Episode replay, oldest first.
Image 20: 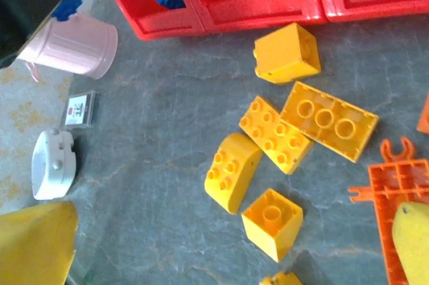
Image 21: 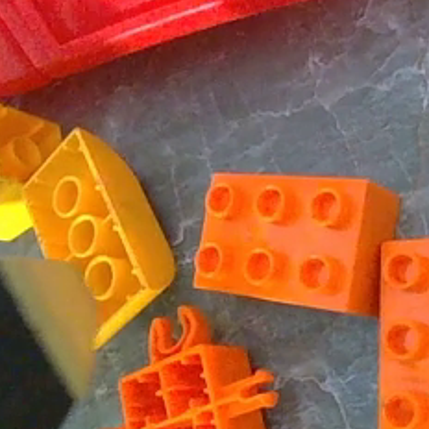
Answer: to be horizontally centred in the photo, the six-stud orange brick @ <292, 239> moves left.
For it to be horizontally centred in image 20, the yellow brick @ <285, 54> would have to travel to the left.
